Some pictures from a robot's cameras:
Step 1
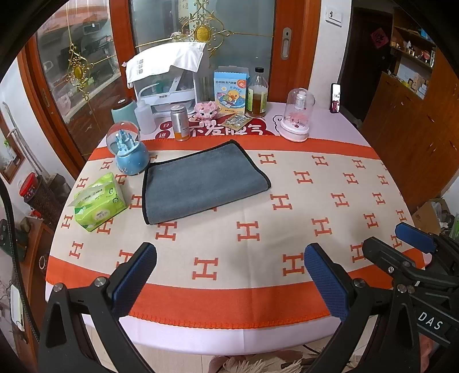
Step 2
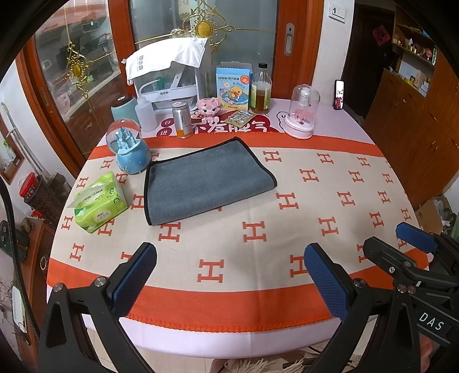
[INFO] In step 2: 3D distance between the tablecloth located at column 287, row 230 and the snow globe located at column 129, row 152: 17 inches
